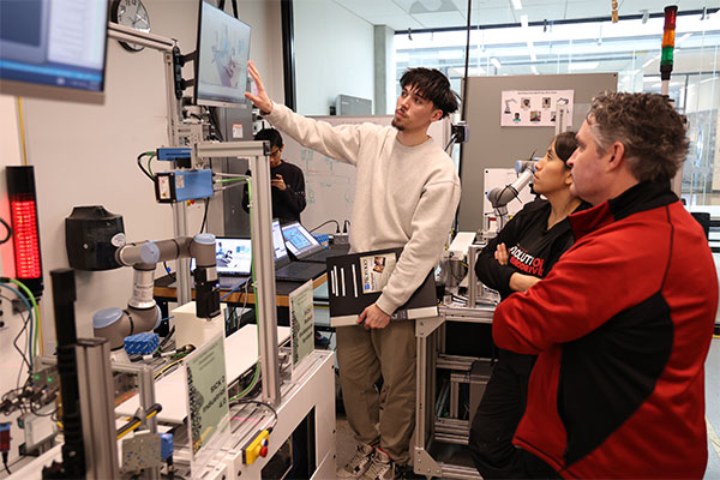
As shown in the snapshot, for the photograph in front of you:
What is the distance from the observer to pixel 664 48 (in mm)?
2338

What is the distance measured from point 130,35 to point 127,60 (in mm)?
1633

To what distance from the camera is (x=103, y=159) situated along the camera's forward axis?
2781mm

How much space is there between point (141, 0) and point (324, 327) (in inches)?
90.7

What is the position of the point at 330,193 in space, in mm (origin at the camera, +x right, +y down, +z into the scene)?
(-245, -385, 4434)

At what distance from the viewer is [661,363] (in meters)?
1.08

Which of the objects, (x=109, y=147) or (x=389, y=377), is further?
(x=109, y=147)

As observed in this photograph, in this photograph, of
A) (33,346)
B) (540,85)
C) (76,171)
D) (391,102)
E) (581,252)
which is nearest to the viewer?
(581,252)

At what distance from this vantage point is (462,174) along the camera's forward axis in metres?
3.65

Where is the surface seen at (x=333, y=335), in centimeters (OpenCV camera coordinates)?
(-21, 75, 419)

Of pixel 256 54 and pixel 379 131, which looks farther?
pixel 256 54

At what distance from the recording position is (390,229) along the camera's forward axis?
2.08m

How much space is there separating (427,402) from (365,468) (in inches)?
17.5

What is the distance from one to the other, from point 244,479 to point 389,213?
111cm

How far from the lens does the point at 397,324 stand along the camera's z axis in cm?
214

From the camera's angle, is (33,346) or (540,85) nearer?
(33,346)

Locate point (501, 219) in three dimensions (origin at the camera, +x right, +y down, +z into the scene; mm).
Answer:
(631, -94, 2383)

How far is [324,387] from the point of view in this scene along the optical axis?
189cm

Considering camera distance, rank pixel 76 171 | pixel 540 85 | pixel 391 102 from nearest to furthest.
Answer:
1. pixel 76 171
2. pixel 540 85
3. pixel 391 102

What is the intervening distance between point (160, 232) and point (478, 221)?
210cm

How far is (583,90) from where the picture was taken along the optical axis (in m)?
3.33

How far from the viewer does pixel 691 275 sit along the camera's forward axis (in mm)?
1059

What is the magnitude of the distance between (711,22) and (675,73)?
1.61 feet
